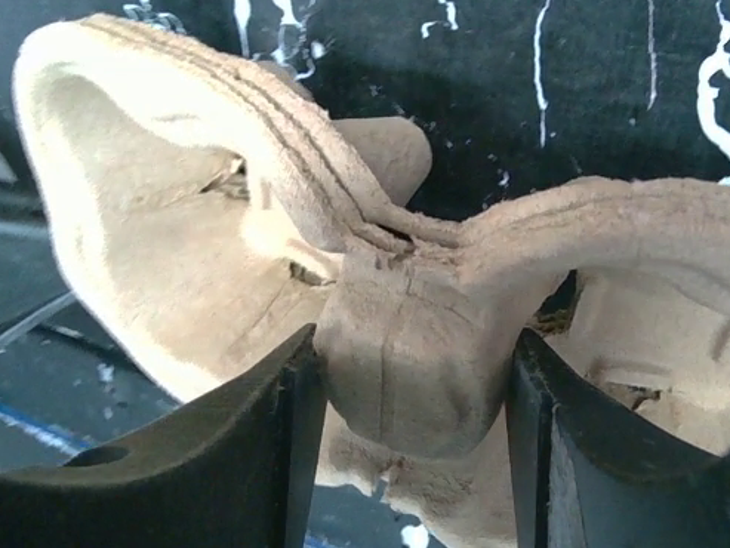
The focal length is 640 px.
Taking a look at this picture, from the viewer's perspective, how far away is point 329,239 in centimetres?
12.5

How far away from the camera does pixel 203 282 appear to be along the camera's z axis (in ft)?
0.616

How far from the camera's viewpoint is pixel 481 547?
5.86 inches

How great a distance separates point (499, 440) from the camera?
14.0 cm

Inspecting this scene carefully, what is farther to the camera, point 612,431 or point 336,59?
point 336,59

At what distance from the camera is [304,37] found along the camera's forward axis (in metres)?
0.191

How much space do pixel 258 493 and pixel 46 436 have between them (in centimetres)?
32.2

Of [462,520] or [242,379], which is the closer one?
[242,379]

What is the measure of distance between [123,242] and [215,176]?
0.030m

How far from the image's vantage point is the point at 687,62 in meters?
0.145

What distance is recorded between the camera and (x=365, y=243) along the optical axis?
0.124m

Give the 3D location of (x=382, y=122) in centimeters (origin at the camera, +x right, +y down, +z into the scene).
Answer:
(0.5, -4.2, 17.9)

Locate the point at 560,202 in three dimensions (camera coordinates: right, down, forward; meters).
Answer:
(0.035, -0.013, 0.112)

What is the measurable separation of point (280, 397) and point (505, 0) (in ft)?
0.376

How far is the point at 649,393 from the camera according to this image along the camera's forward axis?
0.509 feet

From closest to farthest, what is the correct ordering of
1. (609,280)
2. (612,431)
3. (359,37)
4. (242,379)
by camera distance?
(612,431), (242,379), (609,280), (359,37)

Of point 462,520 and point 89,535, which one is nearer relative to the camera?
point 89,535

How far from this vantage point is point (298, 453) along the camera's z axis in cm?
11.8

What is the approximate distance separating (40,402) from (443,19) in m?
0.305

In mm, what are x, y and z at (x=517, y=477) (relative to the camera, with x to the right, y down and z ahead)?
(29, 39, 121)

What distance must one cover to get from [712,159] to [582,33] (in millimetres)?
46

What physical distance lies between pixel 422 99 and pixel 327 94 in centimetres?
3.1

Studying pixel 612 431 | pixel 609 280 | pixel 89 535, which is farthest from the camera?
pixel 609 280
